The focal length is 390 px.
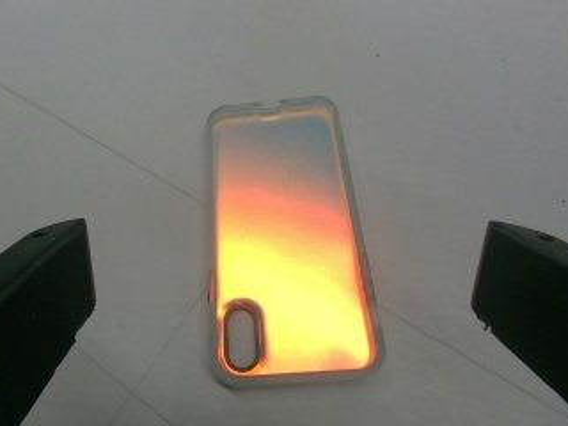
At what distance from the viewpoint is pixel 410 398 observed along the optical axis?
0.17 metres

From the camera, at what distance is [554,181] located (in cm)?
21.3

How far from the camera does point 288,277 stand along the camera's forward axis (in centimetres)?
18.8

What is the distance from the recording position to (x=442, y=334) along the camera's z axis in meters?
0.18

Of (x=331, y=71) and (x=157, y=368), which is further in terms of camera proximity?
(x=331, y=71)

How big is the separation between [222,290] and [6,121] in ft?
0.58

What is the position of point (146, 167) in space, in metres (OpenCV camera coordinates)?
(-0.078, -0.026, 0.213)

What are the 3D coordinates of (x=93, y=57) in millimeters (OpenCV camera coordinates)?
(-129, -105, 248)

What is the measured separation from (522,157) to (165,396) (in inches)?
8.56

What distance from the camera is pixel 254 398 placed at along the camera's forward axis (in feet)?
0.55

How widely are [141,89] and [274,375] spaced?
0.18 metres

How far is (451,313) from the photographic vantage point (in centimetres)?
18.3

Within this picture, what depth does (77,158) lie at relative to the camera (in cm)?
21.5

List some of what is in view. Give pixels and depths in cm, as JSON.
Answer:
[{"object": "case", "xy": [279, 320], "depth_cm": 18.0}]

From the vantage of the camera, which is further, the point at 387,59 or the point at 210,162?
the point at 387,59

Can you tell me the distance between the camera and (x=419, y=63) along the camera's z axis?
0.25 meters

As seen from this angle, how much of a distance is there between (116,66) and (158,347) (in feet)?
0.60

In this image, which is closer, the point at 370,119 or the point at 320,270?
the point at 320,270
